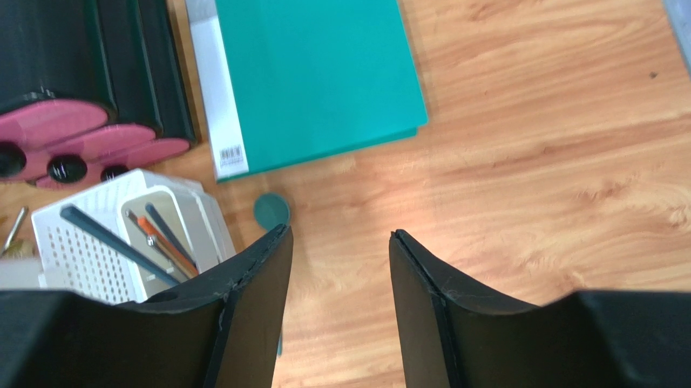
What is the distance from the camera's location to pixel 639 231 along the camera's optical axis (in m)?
0.338

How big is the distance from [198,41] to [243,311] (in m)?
0.411

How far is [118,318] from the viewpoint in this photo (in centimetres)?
4.2

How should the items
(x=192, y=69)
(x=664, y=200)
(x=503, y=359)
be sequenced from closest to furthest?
1. (x=503, y=359)
2. (x=664, y=200)
3. (x=192, y=69)

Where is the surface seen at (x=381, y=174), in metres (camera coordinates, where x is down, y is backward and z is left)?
(-0.020, -0.381, -0.045)

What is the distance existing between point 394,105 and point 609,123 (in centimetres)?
21.9

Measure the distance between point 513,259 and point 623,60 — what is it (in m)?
0.235

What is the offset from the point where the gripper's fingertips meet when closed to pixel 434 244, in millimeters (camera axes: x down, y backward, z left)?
(37, -216, -99)

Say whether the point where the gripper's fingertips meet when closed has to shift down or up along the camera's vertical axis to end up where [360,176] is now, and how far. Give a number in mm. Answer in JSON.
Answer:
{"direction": "up", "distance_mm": 35}

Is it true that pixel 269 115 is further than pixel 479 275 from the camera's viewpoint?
Yes

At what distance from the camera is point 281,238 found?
0.128 m

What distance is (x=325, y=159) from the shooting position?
39.1 centimetres

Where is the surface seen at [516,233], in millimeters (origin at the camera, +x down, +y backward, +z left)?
(41, -355, -180)

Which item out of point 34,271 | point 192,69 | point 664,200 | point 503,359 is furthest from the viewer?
point 192,69

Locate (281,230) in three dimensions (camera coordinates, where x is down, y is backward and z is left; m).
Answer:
(0.015, -0.136, 0.023)

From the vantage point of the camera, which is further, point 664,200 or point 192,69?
point 192,69

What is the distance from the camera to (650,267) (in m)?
0.334

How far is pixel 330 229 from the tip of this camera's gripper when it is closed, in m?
0.235

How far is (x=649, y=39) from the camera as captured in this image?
35.2 centimetres

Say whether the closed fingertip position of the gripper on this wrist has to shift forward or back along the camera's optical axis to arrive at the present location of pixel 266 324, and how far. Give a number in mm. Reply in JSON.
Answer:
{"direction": "back", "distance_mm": 43}

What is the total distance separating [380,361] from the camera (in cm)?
36.3

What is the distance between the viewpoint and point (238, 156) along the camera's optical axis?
0.389 m

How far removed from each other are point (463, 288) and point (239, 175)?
13.54 inches

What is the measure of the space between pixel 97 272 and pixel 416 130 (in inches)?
14.65

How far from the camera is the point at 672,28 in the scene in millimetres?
350

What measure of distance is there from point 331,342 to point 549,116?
332 mm
